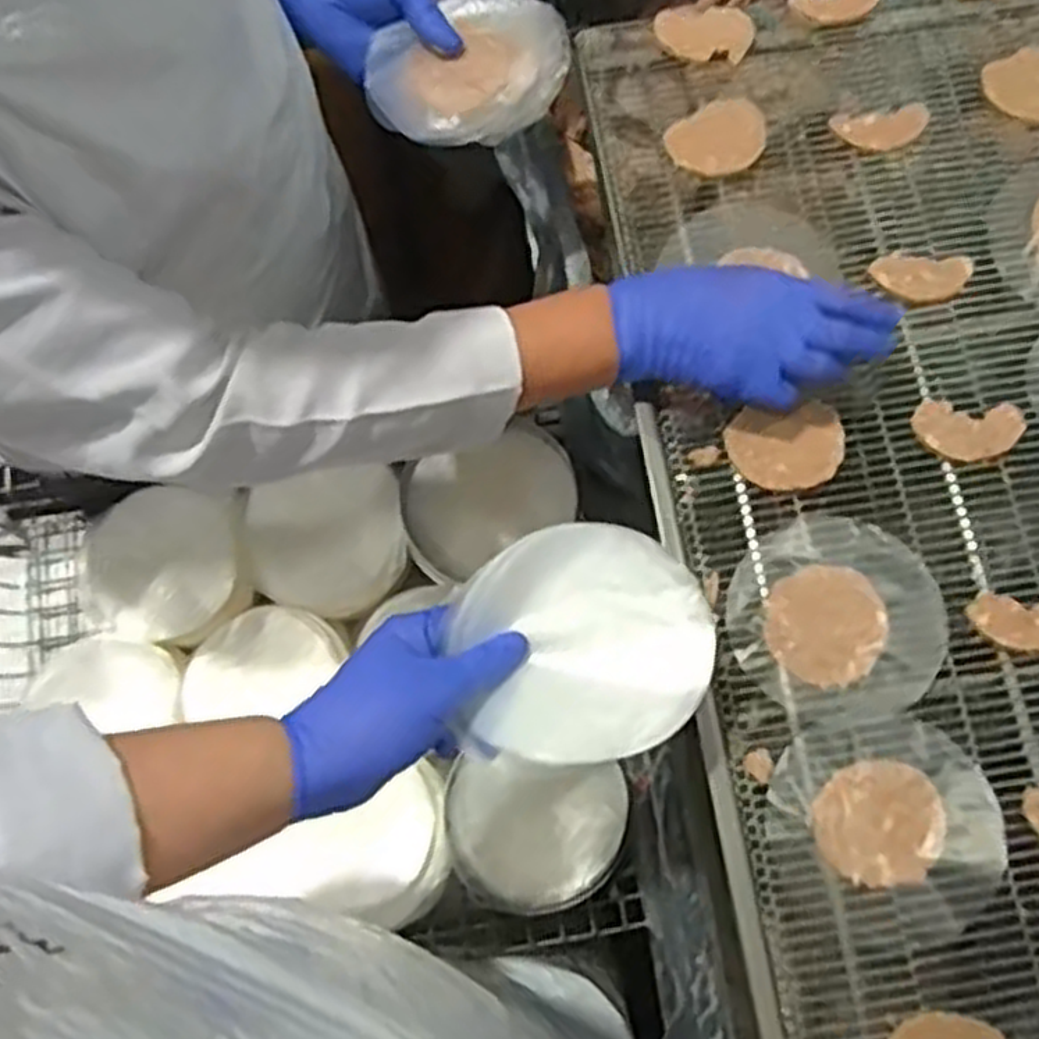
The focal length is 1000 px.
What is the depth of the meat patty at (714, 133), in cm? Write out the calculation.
Opposite edges: (662, 138), (767, 137)
Physical size ≈ 7.3 cm
Apparent size = √((767 - 662)² + (138 - 137)²) = 105 px
Distance = focal length × physical size / apparent size = 1000 × 7.3 / 105 = 69.5 cm
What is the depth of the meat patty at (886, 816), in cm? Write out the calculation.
Opposite edges: (810, 824), (947, 824)
Physical size ≈ 7.5 cm
Apparent size = 947 - 810 = 137 px
Distance = focal length × physical size / apparent size = 1000 × 7.5 / 137 = 54.7 cm
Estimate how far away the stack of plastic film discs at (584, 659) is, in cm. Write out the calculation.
Opposite edges: (445, 644), (716, 644)
Physical size ≈ 13.8 cm
Apparent size = 716 - 445 = 271 px
Distance = focal length × physical size / apparent size = 1000 × 13.8 / 271 = 50.9 cm
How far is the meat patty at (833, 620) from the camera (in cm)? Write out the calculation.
Opposite edges: (762, 631), (888, 630)
Physical size ≈ 7.4 cm
Apparent size = √((888 - 762)² + (631 - 630)²) = 126 px
Distance = focal length × physical size / apparent size = 1000 × 7.4 / 126 = 58.7 cm
